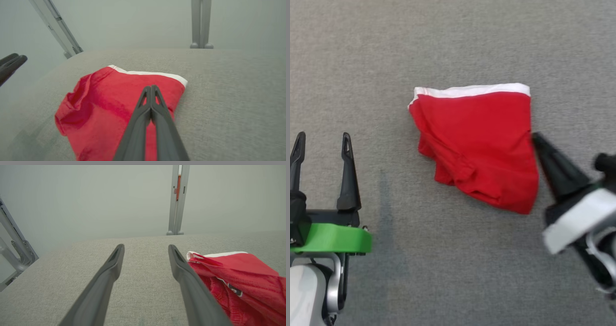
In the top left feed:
farther from viewpoint the point at <174, 24> vs the red cloth at pixel <104, 103>:
The point at <174, 24>.
farther from viewpoint the point at <12, 86> vs the point at <45, 1>:
The point at <45, 1>.
farther from viewpoint the point at <246, 56> vs the point at <122, 29>:
The point at <122, 29>.
farther from viewpoint the point at <144, 57> vs the point at <244, 151>:
The point at <144, 57>.
straight-line distance the red cloth at pixel <104, 103> to the point at <244, 151>:
18.9cm.
the point at <12, 86> / the point at <45, 1> distance:
64.6cm.
